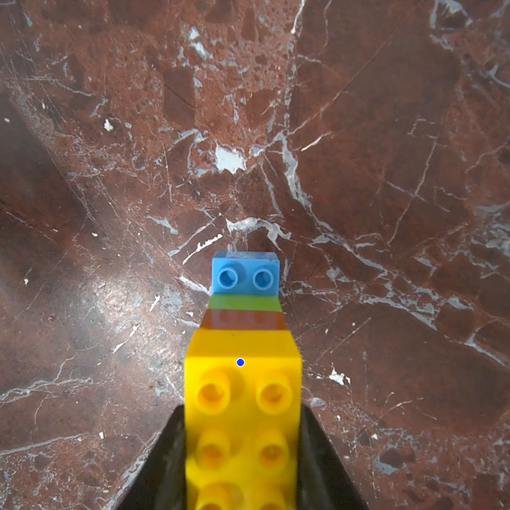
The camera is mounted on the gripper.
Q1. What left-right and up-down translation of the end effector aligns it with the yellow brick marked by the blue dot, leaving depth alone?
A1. Move 0.0 centimetres to the left and 2.7 centimetres up.

